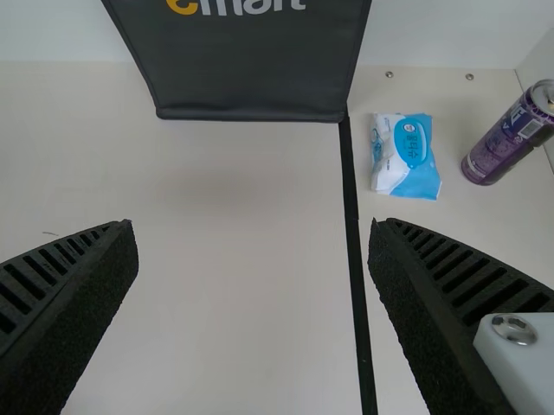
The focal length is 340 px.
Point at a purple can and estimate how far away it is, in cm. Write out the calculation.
Location: (511, 135)
Endpoints: (499, 119), (532, 150)
Size in the image = sqrt((532 - 499)^2 + (150 - 119)^2) = 45 px
Real size ≈ 5.3 cm
Distance from the camera = focal length * real size / size in the image = 340 * 5.3 / 45 = 40.0 cm
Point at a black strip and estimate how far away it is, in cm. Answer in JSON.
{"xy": [355, 251], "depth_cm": 45.4}
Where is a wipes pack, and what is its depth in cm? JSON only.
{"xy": [404, 156], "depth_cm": 45.3}
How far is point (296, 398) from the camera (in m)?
0.380
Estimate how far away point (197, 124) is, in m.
0.539
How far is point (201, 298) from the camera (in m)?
0.425
